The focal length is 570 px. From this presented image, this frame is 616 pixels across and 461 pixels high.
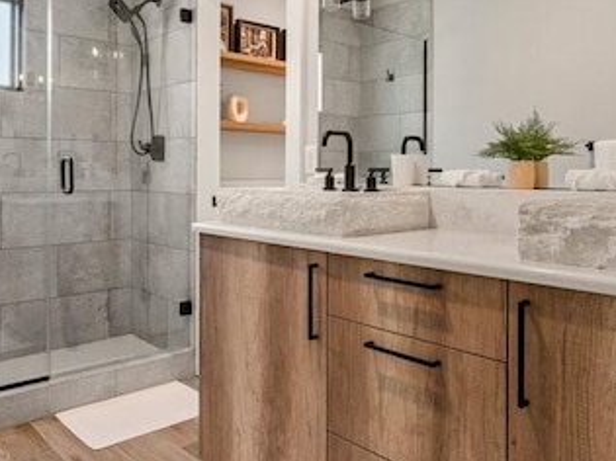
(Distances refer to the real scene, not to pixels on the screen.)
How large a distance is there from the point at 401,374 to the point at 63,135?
2423 millimetres

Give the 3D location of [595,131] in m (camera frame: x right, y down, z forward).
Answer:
(0.80, -0.28, 1.55)

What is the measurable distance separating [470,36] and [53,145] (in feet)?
7.32

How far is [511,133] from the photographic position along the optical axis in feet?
5.63

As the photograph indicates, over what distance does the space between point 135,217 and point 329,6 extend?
1.77 meters

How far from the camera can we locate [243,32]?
320 centimetres

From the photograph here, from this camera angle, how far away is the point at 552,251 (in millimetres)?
1103

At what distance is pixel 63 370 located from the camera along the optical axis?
111 inches

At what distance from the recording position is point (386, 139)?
2.12m

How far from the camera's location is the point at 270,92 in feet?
11.3

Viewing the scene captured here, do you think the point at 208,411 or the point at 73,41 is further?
the point at 73,41

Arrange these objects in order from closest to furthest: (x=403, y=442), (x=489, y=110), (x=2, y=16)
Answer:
(x=403, y=442) < (x=489, y=110) < (x=2, y=16)

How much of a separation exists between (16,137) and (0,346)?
1039 mm

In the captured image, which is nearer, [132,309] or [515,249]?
[515,249]

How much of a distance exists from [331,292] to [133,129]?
2226 mm

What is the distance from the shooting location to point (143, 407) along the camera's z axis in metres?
2.72

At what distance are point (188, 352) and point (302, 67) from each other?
1.65 metres

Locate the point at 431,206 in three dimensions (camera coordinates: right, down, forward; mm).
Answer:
(408, -89, 1881)

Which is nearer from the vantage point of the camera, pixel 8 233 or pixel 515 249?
pixel 515 249

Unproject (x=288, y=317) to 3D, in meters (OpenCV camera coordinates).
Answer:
(-0.05, 0.24, 1.66)

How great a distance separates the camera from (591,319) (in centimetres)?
102

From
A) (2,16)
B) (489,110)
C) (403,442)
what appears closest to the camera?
(403,442)

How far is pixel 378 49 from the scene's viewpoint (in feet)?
6.89
